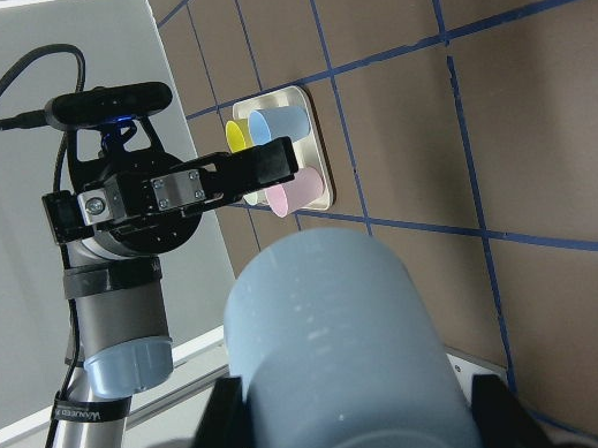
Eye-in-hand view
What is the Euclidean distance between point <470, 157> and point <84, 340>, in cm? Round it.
45 cm

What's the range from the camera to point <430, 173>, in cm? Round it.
69 cm

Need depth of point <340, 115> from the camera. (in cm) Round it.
82 cm

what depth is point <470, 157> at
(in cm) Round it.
62 cm

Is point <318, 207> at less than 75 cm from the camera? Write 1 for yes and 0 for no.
0

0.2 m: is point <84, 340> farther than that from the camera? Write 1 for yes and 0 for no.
1

